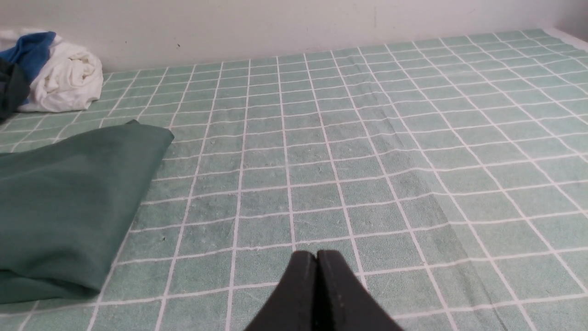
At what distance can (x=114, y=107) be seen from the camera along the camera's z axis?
60.5cm

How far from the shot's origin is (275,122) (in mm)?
526

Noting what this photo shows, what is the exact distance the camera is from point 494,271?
0.301 meters

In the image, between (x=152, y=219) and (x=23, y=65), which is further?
(x=23, y=65)

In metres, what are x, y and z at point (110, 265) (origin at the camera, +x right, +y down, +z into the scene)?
(-0.150, 0.072, 0.325)

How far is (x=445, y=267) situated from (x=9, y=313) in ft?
1.047

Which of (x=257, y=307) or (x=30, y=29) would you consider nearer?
(x=257, y=307)

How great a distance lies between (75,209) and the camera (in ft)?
1.115

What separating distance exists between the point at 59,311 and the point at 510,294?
0.317 meters

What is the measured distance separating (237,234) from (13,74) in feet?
1.610

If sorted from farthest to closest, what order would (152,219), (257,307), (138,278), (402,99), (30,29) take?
1. (30,29)
2. (402,99)
3. (152,219)
4. (138,278)
5. (257,307)

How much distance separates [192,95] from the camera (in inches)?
24.36

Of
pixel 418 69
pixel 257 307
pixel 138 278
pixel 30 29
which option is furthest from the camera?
pixel 30 29

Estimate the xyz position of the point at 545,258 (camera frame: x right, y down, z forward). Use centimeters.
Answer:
(17.9, 6.3, 30.8)

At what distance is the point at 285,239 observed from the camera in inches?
13.61

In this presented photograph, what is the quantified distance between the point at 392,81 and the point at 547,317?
0.406m

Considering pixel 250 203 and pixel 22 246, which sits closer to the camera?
pixel 22 246

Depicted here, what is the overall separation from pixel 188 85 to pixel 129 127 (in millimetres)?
229

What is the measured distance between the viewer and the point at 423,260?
0.315 m

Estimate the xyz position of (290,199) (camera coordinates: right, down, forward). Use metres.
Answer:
(-0.011, 0.025, 0.390)

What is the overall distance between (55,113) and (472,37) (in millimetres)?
692

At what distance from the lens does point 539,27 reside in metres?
0.744

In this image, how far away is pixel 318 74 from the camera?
0.652m
